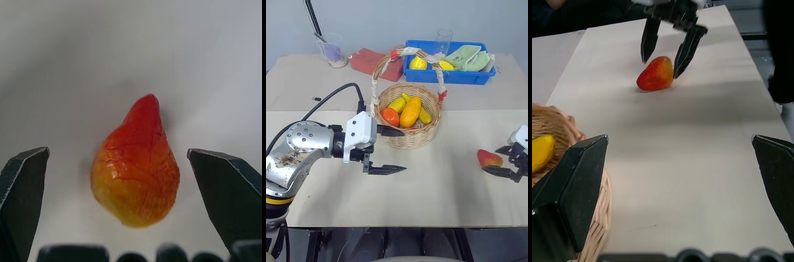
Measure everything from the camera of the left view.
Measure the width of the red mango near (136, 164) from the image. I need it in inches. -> Approximately 1.7 in.
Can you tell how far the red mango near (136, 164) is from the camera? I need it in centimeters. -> It's about 9.9 cm away.
